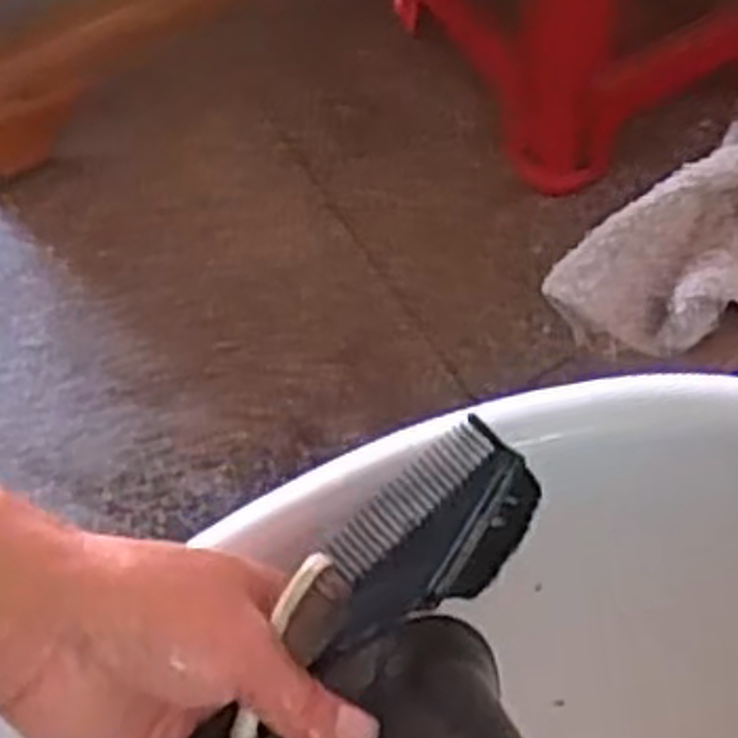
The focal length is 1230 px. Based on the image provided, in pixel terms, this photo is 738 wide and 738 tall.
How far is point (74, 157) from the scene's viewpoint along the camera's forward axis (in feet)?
4.75

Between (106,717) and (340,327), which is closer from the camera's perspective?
(106,717)

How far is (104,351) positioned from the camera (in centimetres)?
137.0

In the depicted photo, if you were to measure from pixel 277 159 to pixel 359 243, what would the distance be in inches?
6.17

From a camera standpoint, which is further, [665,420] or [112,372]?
[112,372]

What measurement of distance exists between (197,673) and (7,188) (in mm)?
1177

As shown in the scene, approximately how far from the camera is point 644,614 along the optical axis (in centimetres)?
50.1

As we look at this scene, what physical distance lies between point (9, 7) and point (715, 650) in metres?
1.08

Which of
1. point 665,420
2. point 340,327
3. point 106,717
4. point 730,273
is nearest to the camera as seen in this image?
point 106,717

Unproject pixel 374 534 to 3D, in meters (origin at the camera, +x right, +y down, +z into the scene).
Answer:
(0.002, 0.053, 0.410)

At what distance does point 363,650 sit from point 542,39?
3.544 ft

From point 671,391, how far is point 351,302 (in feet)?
3.01

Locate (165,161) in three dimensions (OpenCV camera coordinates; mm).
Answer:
(-234, -241, 1434)

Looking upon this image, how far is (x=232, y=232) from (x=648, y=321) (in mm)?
909

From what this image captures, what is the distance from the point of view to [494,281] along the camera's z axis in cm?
133.2

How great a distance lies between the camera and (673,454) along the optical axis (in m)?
0.45

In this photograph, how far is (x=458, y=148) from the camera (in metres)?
1.44

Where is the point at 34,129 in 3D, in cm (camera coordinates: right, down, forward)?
(-38.0, -27.5, 142.9)

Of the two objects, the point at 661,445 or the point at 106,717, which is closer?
the point at 106,717

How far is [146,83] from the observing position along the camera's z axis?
4.639 ft

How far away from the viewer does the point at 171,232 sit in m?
1.41

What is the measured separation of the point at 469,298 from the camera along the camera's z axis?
1325 mm

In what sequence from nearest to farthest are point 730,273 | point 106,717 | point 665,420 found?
point 106,717, point 665,420, point 730,273
